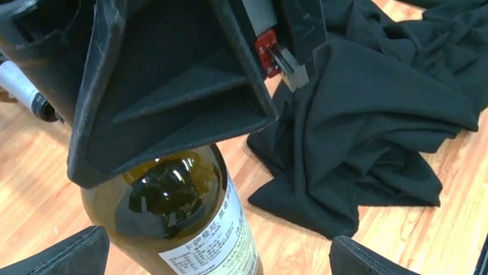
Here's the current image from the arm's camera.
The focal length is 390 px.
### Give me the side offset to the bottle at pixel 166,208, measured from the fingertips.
Around 2.4 centimeters left.

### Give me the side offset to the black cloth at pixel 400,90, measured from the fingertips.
Around 19.0 centimeters right.

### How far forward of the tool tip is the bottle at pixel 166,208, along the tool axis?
Estimated 2.6 centimeters.

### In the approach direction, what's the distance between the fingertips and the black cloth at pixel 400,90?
About 27.1 centimeters, forward only.

